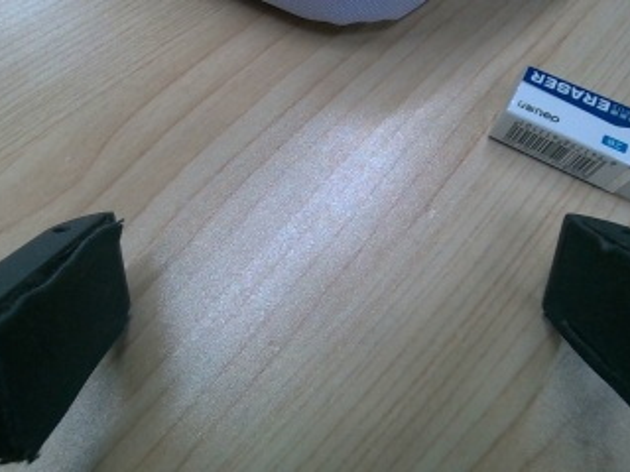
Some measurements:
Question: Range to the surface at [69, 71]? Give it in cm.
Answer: approximately 12.0 centimeters

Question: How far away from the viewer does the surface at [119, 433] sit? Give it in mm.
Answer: approximately 84 millimeters

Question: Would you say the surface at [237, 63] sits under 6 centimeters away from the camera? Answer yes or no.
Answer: no

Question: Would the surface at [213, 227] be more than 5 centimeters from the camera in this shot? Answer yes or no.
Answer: yes

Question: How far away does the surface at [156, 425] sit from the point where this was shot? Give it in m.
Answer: approximately 0.085 meters

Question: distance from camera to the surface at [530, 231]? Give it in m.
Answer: approximately 0.104 meters

